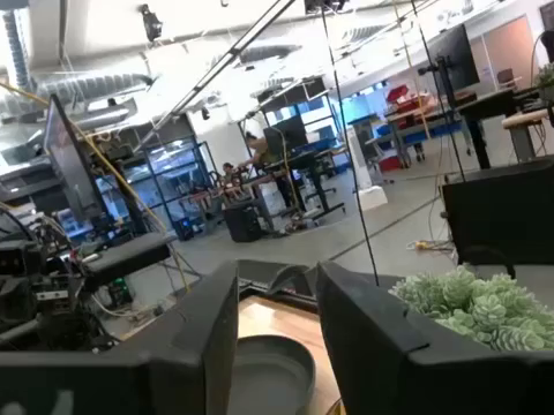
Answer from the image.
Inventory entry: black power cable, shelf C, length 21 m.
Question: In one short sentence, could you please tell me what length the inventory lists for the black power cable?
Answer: The listed length is 21 m.

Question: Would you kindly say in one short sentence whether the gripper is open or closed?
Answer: The gripper is open.

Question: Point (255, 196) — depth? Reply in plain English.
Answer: Approximately 5.23m.

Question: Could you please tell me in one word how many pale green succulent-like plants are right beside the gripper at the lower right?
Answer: One

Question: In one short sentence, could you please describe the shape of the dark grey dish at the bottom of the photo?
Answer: The dish is round.

